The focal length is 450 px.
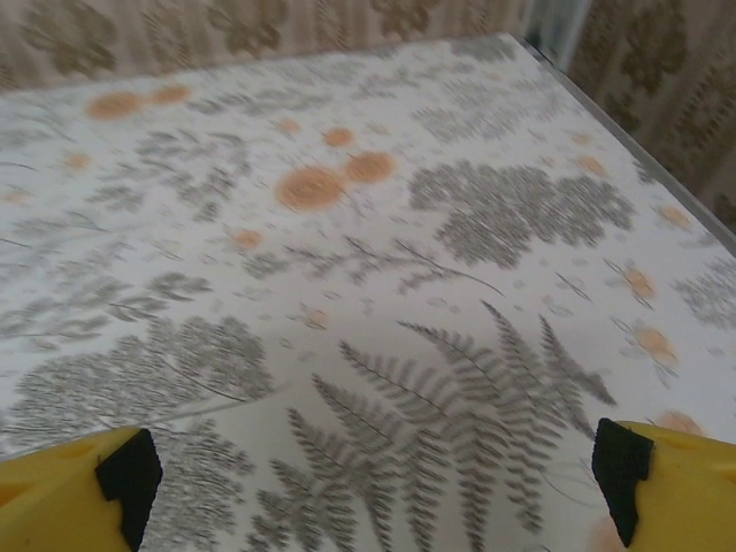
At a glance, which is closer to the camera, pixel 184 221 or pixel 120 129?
pixel 184 221

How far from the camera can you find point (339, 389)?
0.192 metres

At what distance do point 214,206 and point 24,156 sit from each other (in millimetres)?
146

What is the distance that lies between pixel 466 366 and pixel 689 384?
9.6 cm

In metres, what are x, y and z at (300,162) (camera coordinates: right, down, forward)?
(-0.046, -0.073, 0.290)

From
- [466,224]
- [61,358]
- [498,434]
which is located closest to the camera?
[498,434]

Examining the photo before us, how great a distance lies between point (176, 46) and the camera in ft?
1.245

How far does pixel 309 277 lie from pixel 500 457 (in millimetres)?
121

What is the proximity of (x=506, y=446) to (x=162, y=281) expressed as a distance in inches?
7.10

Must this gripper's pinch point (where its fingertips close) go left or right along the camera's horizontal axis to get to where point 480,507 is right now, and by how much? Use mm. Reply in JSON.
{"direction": "right", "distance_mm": 39}

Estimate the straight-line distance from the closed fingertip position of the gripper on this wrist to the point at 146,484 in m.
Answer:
0.047

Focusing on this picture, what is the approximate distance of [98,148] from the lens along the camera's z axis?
29.9 cm

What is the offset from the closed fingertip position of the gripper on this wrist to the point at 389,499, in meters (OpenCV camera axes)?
(0.005, 0.047, 0.072)

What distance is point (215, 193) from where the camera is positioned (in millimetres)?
271

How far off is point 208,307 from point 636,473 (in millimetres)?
189

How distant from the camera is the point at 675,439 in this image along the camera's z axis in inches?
3.13

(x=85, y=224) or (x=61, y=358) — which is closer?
(x=61, y=358)

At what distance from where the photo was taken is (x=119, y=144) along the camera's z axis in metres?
0.302

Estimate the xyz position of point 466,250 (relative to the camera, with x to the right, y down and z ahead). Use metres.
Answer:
(0.051, -0.014, 0.242)

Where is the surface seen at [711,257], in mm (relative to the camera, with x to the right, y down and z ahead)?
(182, -10, 238)

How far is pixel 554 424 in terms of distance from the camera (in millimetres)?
182

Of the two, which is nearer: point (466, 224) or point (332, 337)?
point (332, 337)

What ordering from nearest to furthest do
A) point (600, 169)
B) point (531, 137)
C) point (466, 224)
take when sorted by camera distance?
point (466, 224) → point (600, 169) → point (531, 137)

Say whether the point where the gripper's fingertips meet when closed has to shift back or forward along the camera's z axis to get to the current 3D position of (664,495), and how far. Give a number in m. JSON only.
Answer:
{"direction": "back", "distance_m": 0.020}

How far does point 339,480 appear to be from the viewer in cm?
16.9

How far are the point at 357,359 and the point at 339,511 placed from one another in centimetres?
6.2

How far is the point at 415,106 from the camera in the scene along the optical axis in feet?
1.089
